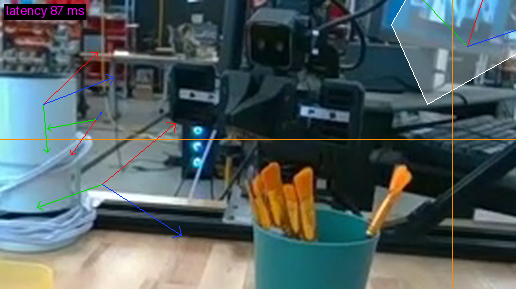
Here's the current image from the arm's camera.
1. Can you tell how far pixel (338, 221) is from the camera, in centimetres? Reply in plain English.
About 45.3cm from the camera.
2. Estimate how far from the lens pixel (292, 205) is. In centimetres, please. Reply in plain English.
Somewhere near 41.7cm.
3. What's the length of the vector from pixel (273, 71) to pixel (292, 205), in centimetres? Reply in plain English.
About 16.0cm.
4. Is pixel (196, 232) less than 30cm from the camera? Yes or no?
No
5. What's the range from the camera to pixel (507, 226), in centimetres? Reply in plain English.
79.9cm from the camera.
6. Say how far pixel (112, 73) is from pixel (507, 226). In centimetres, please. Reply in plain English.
approx 402.2cm
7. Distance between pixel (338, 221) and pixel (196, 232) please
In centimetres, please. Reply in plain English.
Roughly 29.3cm.
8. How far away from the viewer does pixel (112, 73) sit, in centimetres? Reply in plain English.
About 452.9cm.
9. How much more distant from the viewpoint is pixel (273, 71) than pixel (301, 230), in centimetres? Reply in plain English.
Roughly 12.2cm farther from the camera.
